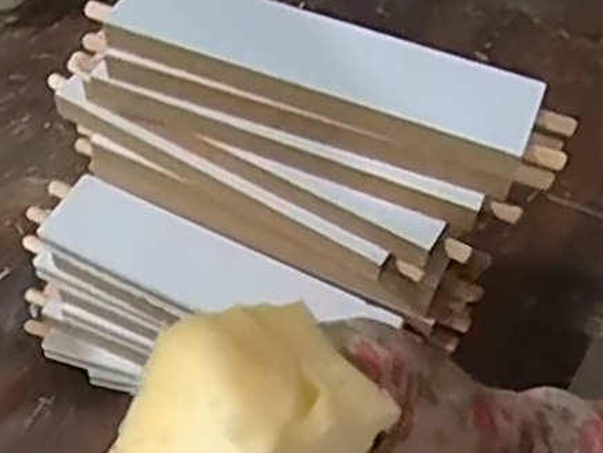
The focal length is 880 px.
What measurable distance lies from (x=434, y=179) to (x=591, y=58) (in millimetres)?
431

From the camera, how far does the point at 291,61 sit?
37.9 centimetres

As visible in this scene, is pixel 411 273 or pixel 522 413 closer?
pixel 522 413

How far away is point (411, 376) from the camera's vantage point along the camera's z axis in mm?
278

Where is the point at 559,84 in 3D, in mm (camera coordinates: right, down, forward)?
(208, -114, 732)

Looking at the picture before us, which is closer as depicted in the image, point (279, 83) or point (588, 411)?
point (588, 411)

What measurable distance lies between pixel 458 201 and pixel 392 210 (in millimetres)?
30

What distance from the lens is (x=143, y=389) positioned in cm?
23.0

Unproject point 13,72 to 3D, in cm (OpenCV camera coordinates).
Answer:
(-23.8, -12.8, 71.4)

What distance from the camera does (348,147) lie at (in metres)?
0.394

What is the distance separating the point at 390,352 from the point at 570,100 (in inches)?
19.55

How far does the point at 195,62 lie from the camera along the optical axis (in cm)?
39.4

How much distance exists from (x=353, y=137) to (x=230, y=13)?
0.079 meters

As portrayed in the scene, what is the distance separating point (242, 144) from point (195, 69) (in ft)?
0.139

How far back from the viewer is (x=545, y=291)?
60.8 centimetres

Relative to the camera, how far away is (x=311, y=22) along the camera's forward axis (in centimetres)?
39.1

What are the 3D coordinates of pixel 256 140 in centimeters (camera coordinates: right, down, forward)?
(-2.1, -4.0, 41.1)

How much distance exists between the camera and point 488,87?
0.385 metres

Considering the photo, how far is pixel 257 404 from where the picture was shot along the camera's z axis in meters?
0.211

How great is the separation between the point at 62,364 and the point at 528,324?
0.990 ft
